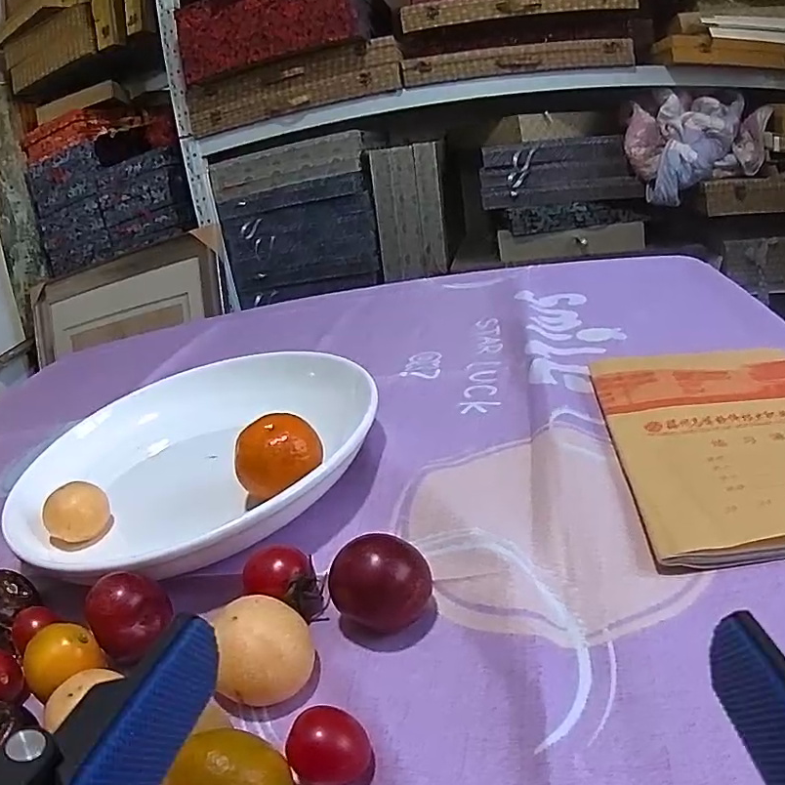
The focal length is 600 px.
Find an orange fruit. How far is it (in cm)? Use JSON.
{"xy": [278, 449], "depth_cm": 29.0}
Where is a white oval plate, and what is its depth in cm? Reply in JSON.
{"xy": [159, 449], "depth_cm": 39.6}
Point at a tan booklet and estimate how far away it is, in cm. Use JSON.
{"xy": [745, 463], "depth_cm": 28.3}
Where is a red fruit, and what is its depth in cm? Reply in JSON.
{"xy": [127, 608], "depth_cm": 21.4}
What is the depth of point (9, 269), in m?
1.296
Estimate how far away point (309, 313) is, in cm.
67.1
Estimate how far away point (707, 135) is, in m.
1.119
